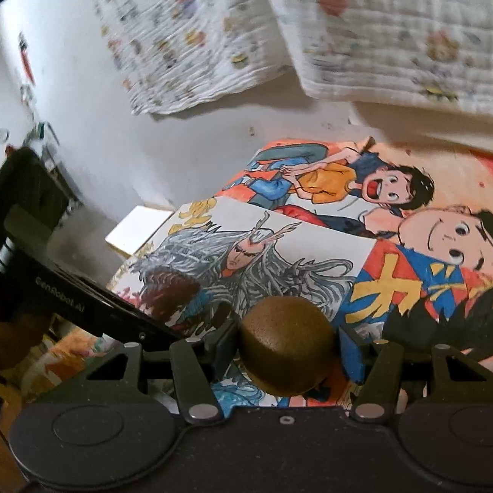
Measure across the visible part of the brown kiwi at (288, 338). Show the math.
Actual span ~ 5.3 cm
Edge pixels: (288, 296), (288, 397)
Span in pixels = 397 - 296 = 101 px
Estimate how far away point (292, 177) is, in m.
0.337
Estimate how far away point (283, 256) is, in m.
0.250
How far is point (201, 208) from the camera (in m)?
0.334
